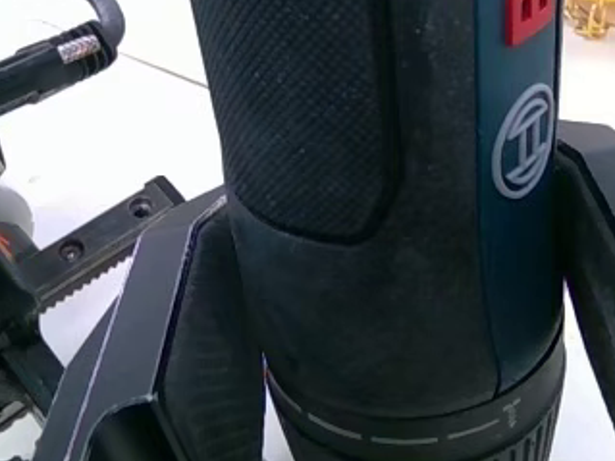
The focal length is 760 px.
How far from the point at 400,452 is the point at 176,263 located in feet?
0.104

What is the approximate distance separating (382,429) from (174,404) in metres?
0.027

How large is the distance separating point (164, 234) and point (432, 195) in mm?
33

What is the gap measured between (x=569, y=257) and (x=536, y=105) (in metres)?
0.020

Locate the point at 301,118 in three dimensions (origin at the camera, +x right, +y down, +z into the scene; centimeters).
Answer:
(0.0, -1.0, 6.4)

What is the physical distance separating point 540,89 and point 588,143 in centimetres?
1.5

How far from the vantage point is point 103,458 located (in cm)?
6.3

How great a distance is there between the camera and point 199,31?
0.224 ft

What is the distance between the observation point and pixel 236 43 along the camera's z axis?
0.064 metres

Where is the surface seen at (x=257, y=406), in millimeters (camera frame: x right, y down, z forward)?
(-6, 19, 87)

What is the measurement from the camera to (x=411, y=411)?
8.1 centimetres

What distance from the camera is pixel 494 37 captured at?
0.060 metres

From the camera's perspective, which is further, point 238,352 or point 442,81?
point 238,352

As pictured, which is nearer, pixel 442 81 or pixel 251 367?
pixel 442 81

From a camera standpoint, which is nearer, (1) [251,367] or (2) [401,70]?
(2) [401,70]

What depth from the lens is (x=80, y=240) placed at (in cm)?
18.4

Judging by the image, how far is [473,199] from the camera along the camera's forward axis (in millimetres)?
67

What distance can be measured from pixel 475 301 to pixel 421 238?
0.010m

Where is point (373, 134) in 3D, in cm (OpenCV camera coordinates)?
(0.5, -0.8, 6.2)

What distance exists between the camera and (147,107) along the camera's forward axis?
36.3 cm

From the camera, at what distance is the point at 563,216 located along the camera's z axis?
78 millimetres
